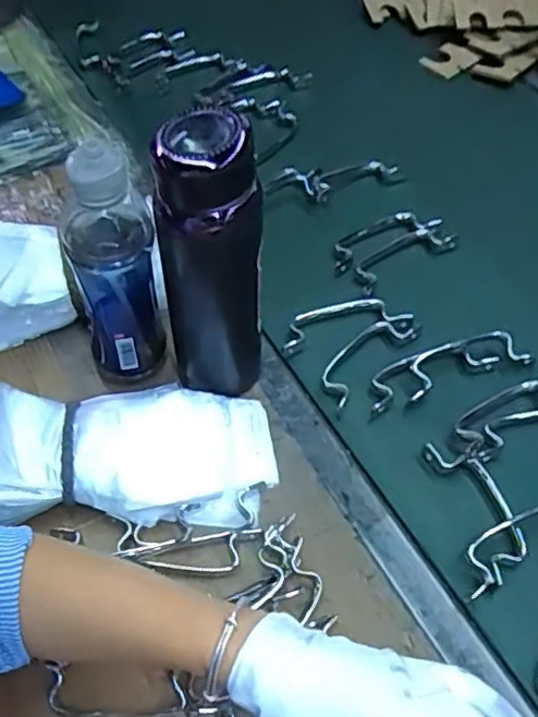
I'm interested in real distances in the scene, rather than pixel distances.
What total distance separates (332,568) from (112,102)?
2.277ft

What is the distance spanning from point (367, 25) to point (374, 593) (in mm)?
853

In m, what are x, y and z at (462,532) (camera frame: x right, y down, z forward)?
(0.152, 0.142, 0.537)

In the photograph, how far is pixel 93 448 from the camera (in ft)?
1.738

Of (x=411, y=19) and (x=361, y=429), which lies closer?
(x=361, y=429)

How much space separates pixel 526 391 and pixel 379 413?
13.1 centimetres

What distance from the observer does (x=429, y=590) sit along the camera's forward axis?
0.506 metres

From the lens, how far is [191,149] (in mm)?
453

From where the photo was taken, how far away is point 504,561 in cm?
51.5

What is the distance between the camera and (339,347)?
652 mm

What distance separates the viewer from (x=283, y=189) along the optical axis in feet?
2.628

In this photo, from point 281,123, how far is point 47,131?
0.295m

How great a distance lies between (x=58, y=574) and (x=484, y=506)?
13.58 inches

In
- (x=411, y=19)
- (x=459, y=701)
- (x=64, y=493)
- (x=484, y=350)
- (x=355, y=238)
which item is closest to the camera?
(x=459, y=701)

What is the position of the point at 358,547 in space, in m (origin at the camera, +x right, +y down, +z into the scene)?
(0.071, 0.154, 0.528)

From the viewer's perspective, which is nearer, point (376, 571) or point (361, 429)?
point (376, 571)

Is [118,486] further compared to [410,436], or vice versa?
[410,436]

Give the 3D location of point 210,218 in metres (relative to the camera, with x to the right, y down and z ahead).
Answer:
(-0.042, -0.090, 0.473)

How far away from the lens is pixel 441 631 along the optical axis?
0.480m

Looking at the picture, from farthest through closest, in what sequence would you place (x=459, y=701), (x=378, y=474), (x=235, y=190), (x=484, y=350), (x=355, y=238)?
(x=355, y=238), (x=484, y=350), (x=378, y=474), (x=235, y=190), (x=459, y=701)

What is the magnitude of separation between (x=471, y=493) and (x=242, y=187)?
0.992 feet

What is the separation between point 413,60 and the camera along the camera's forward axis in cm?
100.1

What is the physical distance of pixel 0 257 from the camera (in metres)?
0.630
